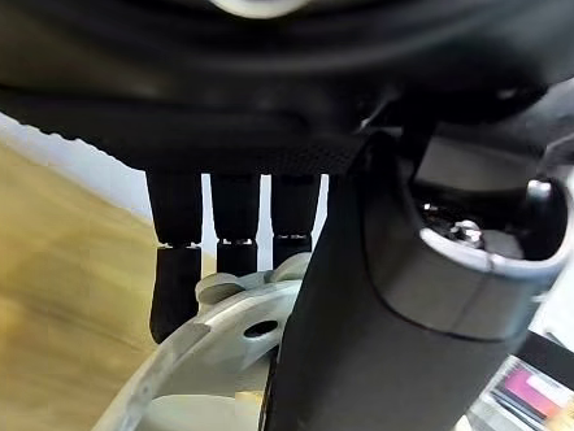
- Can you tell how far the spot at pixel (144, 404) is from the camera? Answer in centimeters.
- 7.5 centimeters.
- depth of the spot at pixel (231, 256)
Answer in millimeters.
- 143 millimeters.
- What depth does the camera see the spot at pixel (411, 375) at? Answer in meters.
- 0.061 meters.
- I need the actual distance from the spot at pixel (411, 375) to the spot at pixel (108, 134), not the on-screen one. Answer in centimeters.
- 6.2 centimeters.
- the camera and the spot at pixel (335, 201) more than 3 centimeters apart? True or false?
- True.
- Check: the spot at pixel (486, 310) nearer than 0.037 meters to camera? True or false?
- False.
